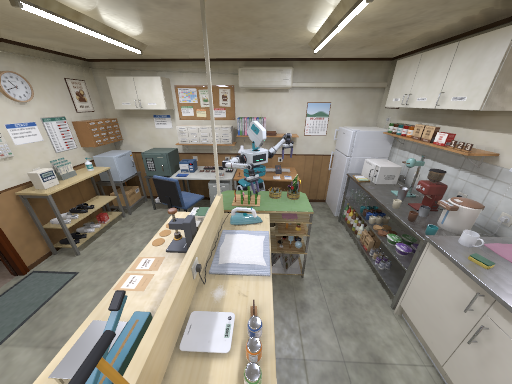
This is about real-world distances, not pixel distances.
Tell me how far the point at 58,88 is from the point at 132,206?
1901 millimetres

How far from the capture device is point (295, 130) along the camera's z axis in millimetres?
3275

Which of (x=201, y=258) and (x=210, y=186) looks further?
(x=210, y=186)

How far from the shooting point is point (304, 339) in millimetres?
1617

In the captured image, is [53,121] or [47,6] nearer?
[47,6]

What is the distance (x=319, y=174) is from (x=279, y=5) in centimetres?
268.7

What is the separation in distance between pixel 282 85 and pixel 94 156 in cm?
307.1

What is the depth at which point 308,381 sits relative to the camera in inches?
54.08

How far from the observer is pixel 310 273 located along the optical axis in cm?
223.9

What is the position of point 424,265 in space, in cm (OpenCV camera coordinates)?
(131.0, 57.1, 149.0)

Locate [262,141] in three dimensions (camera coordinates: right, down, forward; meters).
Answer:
(0.076, -0.594, 2.255)

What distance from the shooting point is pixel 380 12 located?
1.385 metres

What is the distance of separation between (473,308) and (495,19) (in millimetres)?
2148

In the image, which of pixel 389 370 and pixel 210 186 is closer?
pixel 389 370

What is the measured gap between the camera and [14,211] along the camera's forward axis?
2.114 m

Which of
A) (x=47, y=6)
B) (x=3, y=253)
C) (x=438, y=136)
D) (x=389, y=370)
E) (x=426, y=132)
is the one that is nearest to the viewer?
(x=47, y=6)

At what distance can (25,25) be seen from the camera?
164.6 centimetres

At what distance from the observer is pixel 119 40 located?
1.861 meters

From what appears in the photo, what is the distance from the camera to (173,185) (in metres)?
2.507

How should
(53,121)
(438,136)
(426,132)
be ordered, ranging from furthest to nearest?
1. (53,121)
2. (426,132)
3. (438,136)

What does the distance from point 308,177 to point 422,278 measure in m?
2.346

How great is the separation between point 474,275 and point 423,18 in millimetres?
1862

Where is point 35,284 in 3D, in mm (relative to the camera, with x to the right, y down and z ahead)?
(-2407, 1010, 2092)
